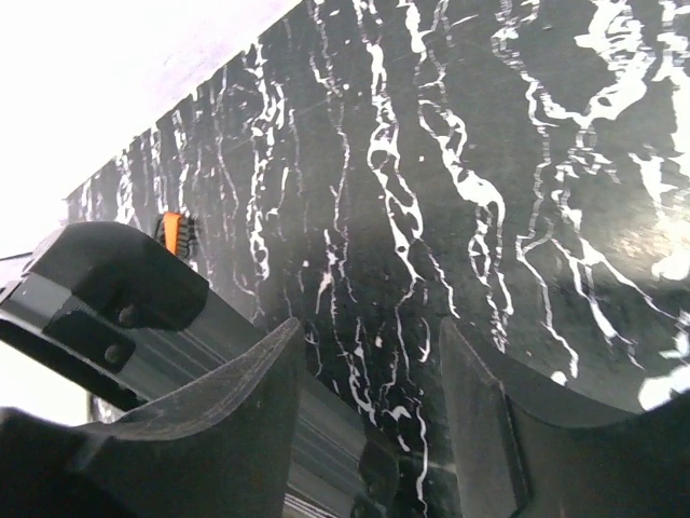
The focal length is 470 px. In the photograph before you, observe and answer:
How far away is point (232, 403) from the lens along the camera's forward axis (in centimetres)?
8.1

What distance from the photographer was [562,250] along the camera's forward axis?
22.1cm

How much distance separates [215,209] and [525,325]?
0.327 metres

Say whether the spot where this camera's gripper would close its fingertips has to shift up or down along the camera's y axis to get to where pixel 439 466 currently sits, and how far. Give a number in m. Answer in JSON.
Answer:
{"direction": "down", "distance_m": 0.107}

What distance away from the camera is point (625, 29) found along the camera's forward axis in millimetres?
196

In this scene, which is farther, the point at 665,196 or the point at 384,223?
the point at 384,223

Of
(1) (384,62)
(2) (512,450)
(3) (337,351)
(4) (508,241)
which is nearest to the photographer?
(2) (512,450)

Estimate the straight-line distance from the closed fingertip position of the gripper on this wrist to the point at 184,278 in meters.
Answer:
0.076

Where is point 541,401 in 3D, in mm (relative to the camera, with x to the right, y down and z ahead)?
(33, 24, 75)

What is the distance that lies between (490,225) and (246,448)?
0.657 feet

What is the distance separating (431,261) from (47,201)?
837 millimetres

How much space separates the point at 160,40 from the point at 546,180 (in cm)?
34.3

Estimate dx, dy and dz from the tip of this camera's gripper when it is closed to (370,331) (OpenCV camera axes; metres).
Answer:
(0.009, 0.029, 0.171)

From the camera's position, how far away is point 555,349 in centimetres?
22.5

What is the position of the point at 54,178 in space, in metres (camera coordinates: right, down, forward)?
(-0.445, -0.123, 0.748)

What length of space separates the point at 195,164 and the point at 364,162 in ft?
0.794

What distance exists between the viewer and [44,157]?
2.162 feet

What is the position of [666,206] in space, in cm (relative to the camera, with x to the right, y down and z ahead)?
(13.6, -2.2, 18.7)

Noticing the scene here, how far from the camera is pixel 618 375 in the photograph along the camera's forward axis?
0.205 meters

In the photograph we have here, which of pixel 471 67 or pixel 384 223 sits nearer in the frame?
pixel 471 67

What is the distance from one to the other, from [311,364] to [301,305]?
46 mm

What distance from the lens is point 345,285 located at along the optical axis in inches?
13.22

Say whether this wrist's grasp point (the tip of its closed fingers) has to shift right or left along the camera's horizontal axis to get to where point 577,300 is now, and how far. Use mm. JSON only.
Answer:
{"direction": "right", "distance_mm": 103}

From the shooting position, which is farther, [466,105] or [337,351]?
[337,351]

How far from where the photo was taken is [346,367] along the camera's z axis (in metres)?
0.339

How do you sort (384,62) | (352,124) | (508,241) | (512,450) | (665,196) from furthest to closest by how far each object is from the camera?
(352,124), (384,62), (508,241), (665,196), (512,450)

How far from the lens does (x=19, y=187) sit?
0.790 m
